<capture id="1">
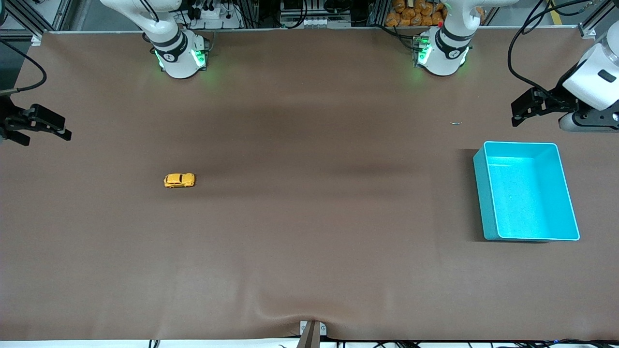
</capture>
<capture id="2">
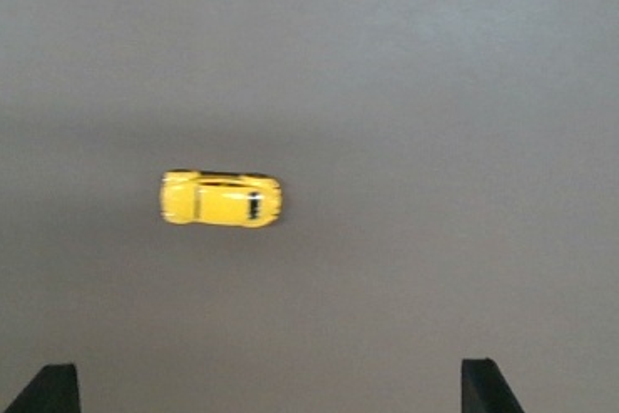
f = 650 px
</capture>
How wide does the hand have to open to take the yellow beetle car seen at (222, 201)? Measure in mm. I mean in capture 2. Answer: 44 mm
